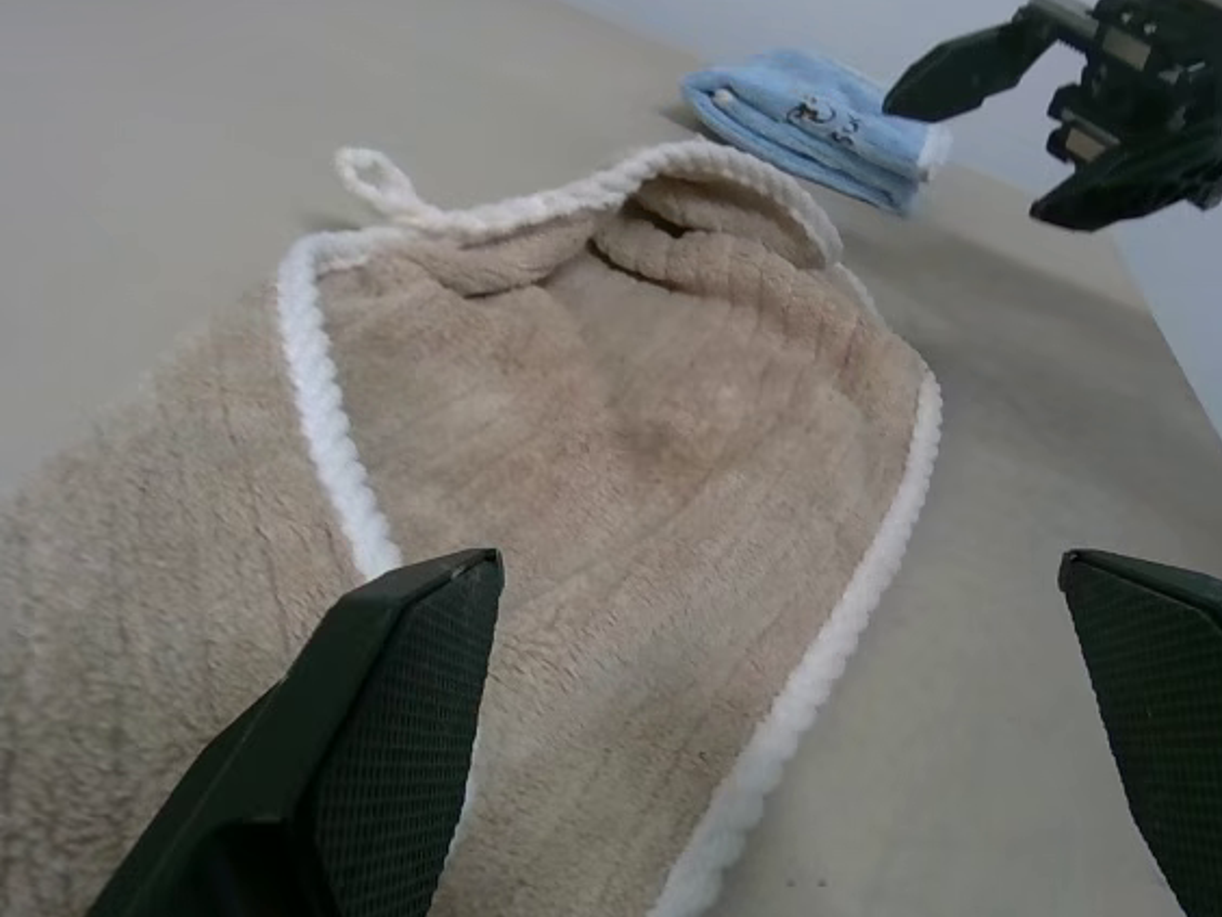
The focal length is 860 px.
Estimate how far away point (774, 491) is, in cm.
22.8
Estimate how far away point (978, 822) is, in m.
0.181
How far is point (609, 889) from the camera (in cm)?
13.5
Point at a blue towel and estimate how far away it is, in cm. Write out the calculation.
Location: (796, 109)
Endpoints: (712, 67), (929, 176)
Span in pixels = sqrt((929 - 712)^2 + (176 - 67)^2) = 243 px
Actual span: about 13.8 cm
Depth = focal length * actual span / span in pixels = 860 * 13.8 / 243 = 48.8 cm
